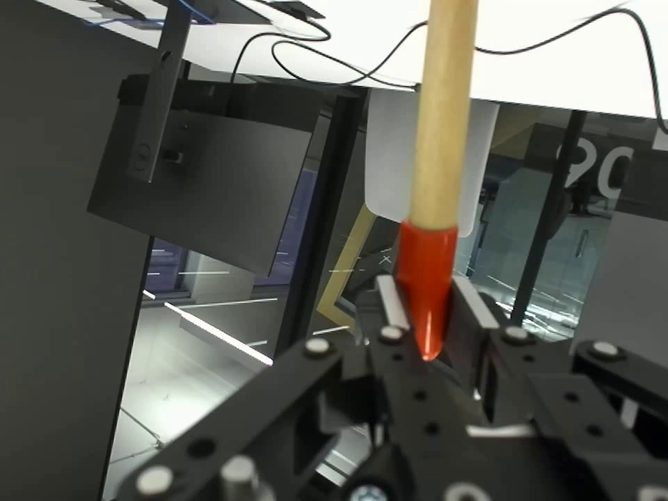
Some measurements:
At what distance from the camera does the surface at x=402, y=473 appear? Round it.
3 in.

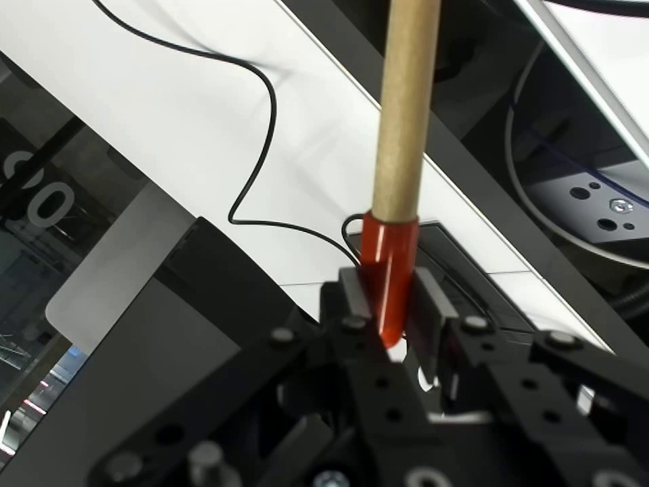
At what distance from the camera does the surface at x=347, y=459 appear? Round it.
3 in.

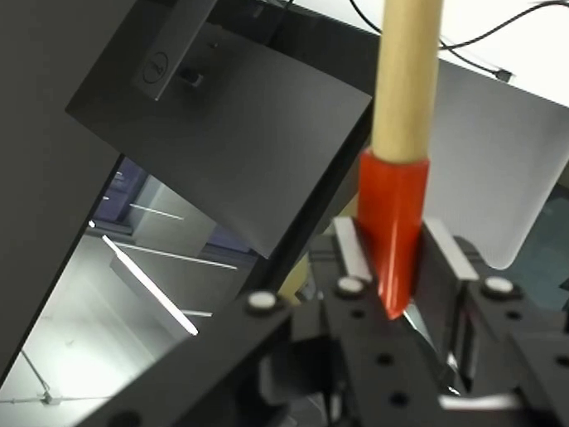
At what distance from the camera does the surface at x=525, y=347 appear? Round it.
4 in.

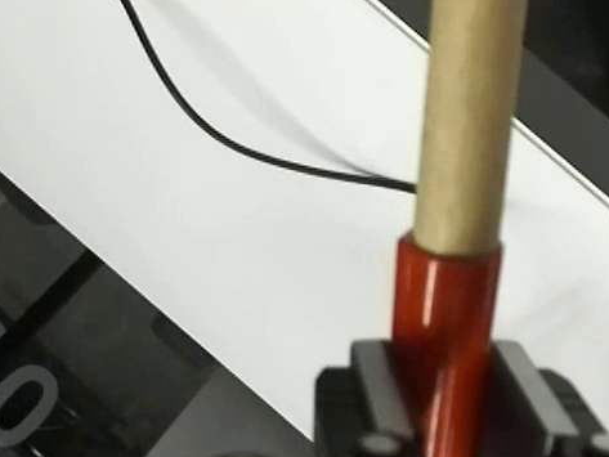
At what distance from the camera does the miniature baseball bat located at x=464, y=142 appear? Round it.
6 in.

